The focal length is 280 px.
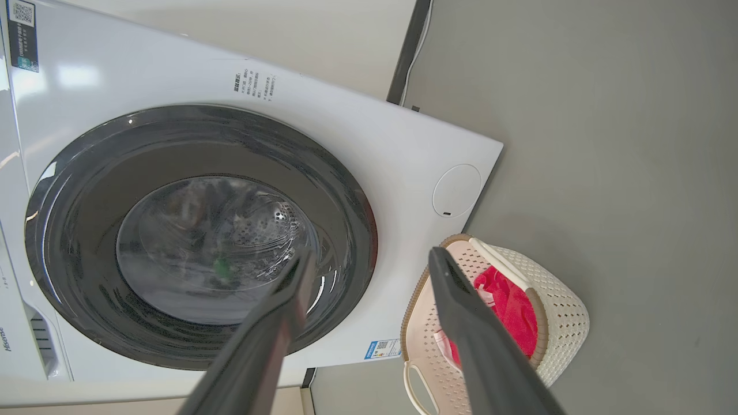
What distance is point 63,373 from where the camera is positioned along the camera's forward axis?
455mm

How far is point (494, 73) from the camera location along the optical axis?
0.542m

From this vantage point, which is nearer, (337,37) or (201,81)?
(201,81)

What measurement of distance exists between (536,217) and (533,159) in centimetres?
9.4

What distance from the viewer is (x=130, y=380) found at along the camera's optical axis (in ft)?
1.697

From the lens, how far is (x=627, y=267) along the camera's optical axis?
0.328m

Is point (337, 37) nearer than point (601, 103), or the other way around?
point (601, 103)

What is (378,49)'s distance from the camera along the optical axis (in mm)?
798

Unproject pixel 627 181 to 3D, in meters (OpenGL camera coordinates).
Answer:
(0.307, 0.058, -0.330)

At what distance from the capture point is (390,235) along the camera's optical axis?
0.528 m

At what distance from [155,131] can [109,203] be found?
0.367 ft

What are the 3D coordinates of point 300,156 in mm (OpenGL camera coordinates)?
(-93, 100, -385)

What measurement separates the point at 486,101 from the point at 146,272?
0.670m

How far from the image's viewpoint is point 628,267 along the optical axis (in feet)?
1.071

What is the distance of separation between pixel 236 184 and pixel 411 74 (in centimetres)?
69.2

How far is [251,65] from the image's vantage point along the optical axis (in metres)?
0.346

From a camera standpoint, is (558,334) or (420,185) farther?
(420,185)

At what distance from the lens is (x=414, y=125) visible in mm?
436

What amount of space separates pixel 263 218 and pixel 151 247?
6.47 inches

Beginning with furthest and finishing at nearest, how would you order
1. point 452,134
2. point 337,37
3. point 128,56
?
point 337,37, point 452,134, point 128,56

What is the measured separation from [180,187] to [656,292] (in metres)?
0.594

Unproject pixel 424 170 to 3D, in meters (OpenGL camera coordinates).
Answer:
(0.092, 0.101, -0.480)

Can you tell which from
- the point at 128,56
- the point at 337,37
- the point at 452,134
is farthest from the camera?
the point at 337,37
